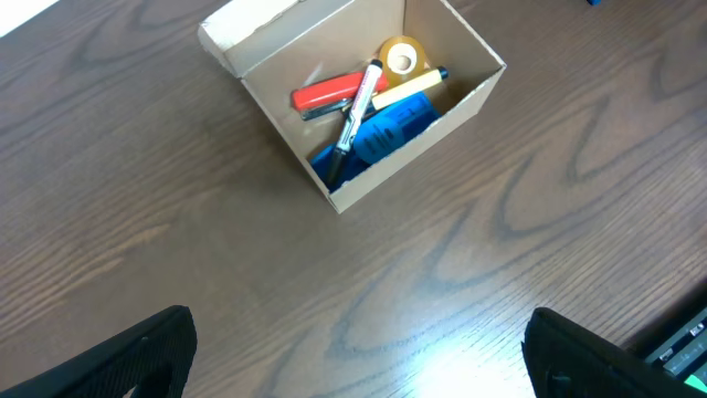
Say how the jaws should travel, in their own frame, to arrive at the tape roll. I need it in centimeters. No need to be exact.
5 cm right / 4 cm up / 36 cm forward

Left or right of the claw is the blue magnetic whiteboard duster near (409, 116)?
Right

how far till the fingertips are even with the blue magnetic whiteboard duster near (409, 116)
I need it in centimeters. No need to be exact.
31 cm

